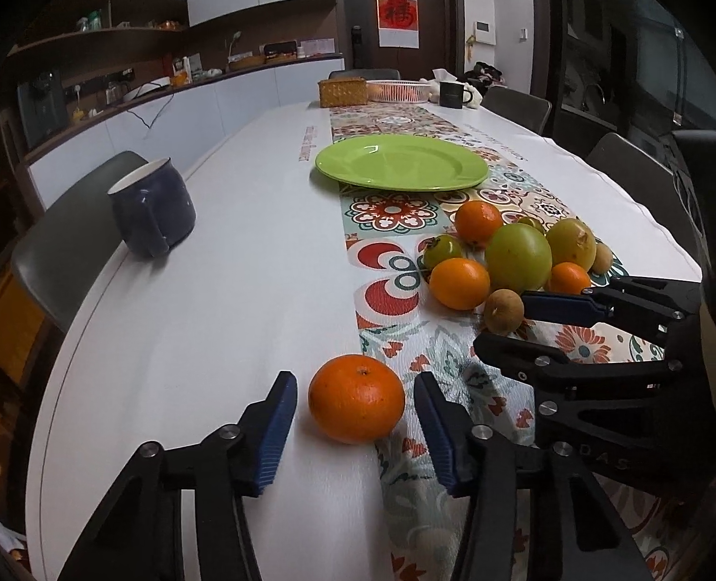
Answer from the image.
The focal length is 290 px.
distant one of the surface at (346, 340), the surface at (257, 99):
The surface at (257, 99)
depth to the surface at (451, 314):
0.17 m
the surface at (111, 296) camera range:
0.21 m
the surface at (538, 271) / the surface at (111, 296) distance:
0.36 m
